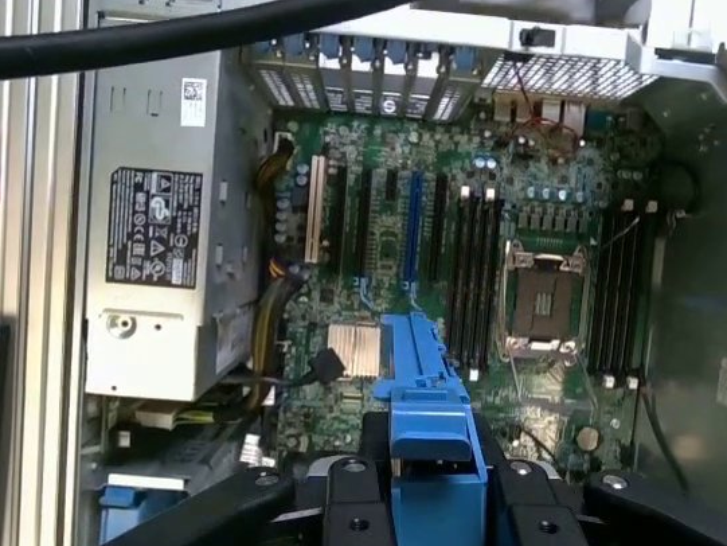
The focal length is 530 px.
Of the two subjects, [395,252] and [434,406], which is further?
[395,252]

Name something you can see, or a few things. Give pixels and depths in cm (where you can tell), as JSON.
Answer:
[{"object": "motherboard", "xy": [464, 265], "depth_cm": 44.3}, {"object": "blue carrier", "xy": [433, 472], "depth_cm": 11.4}, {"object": "black cable", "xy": [223, 23]}]

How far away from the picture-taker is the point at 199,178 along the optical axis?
296 mm

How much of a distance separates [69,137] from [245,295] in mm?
227

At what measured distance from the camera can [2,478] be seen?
0.479m

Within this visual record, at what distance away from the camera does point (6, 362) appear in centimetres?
46.4

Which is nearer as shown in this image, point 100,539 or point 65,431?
point 100,539

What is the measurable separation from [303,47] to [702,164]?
30.2 centimetres

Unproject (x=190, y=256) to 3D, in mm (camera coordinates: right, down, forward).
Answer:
(-96, -9, 298)

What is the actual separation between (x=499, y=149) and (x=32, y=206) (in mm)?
405

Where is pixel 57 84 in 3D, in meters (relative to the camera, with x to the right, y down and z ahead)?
(-0.264, -0.163, 0.465)

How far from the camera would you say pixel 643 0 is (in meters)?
0.450

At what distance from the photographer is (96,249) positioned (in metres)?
0.298

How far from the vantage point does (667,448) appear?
15.77 inches

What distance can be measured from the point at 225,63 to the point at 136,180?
0.271 feet

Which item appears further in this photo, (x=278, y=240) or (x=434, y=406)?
(x=278, y=240)

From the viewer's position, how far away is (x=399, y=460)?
117mm

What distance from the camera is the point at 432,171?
44.3cm
